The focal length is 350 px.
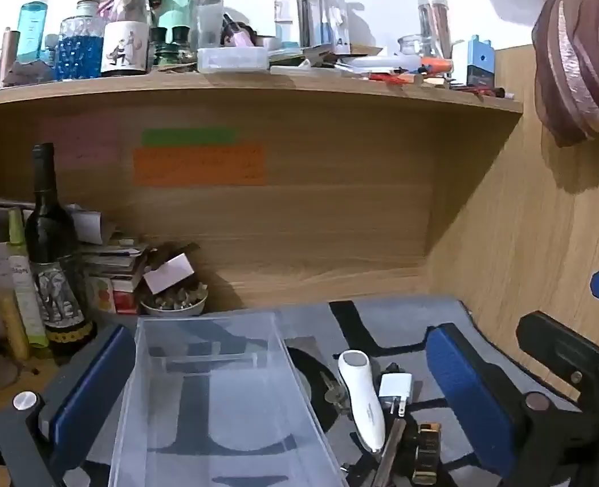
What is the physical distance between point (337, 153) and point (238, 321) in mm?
321

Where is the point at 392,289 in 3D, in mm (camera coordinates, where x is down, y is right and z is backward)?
(91, 183, -672)

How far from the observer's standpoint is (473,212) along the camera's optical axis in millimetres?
514

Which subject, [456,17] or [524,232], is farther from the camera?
[456,17]

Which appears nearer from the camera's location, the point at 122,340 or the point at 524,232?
the point at 122,340

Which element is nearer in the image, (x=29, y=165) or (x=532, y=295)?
(x=532, y=295)

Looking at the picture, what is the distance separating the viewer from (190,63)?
305 mm

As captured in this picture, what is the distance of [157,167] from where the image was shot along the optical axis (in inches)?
19.96

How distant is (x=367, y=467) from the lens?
0.28m

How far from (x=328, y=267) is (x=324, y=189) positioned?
141 millimetres

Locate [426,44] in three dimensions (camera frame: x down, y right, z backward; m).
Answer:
(-0.285, 0.188, -0.425)

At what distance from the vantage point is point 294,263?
60.9 centimetres

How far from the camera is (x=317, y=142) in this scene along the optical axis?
1.813ft

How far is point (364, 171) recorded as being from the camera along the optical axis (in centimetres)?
58.6

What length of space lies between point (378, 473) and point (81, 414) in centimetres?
28.7

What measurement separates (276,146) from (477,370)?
0.50 m

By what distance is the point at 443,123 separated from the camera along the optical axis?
1.858ft
